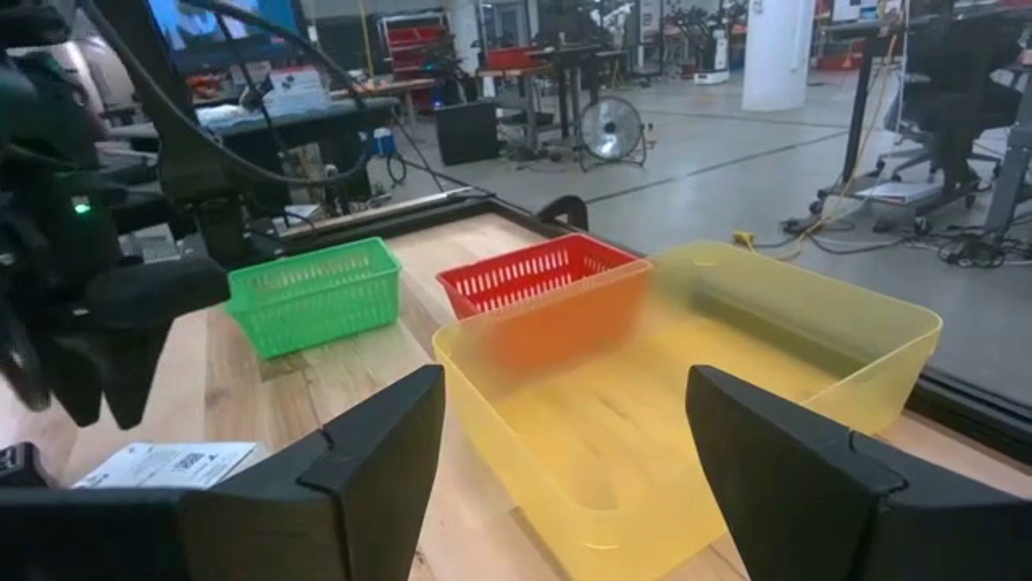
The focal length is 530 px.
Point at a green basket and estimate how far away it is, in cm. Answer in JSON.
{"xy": [313, 297], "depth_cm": 46.2}
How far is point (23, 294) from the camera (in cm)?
28.2
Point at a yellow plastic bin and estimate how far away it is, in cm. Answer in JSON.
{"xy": [578, 430], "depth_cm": 34.3}
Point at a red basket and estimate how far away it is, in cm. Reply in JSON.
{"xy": [486, 284], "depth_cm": 47.5}
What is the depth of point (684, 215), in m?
3.244
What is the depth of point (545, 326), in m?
0.384
